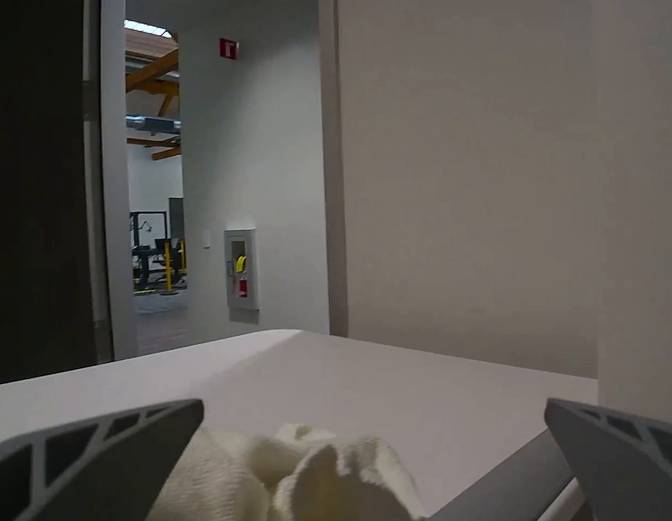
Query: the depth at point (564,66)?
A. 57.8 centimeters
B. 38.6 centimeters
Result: A
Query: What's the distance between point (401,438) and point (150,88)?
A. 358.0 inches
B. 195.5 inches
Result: B
